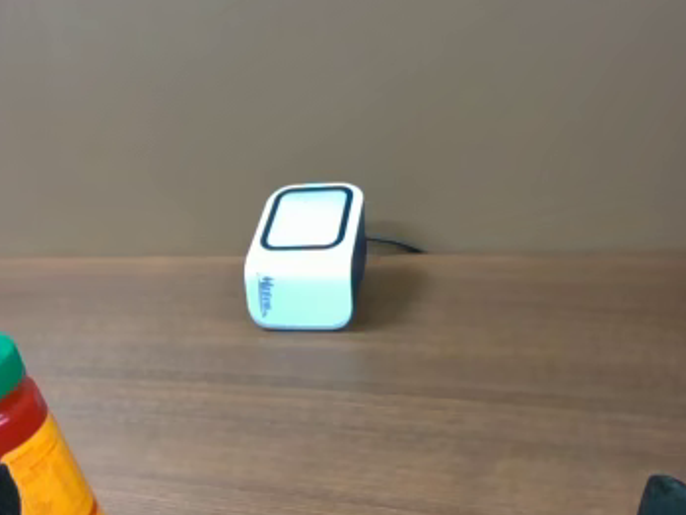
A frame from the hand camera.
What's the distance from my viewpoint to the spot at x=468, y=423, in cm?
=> 39.2 cm
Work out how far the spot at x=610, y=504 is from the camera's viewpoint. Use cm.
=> 32.4 cm
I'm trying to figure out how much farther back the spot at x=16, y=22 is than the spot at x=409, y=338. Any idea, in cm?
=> 14.2 cm
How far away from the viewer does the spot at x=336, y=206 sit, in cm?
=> 54.9 cm
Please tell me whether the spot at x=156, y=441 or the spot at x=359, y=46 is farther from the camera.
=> The spot at x=359, y=46
